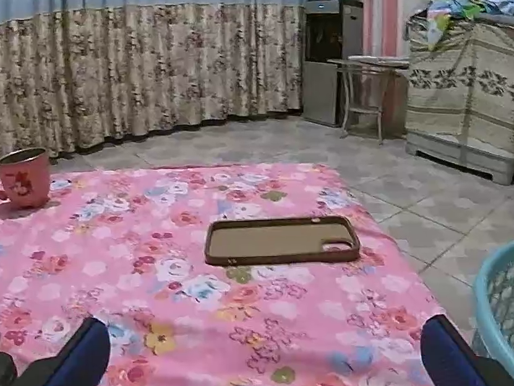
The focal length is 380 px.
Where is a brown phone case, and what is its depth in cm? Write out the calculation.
Location: (282, 239)
Opposite edges: (204, 244), (358, 238)
Size in the image = sqrt((358 - 204)^2 + (244 - 238)^2) = 154 px
Physical size ≈ 15.5 cm
Distance from the camera = focal length * physical size / size in the image = 380 * 15.5 / 154 = 38.2 cm
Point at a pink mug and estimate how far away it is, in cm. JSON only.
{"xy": [22, 178], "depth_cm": 42.9}
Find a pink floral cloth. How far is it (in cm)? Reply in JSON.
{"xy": [200, 296], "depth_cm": 30.0}
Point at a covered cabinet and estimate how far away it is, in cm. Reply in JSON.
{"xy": [466, 98], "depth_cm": 180.7}
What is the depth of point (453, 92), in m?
1.86
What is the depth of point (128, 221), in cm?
42.1
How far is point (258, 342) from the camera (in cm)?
23.8
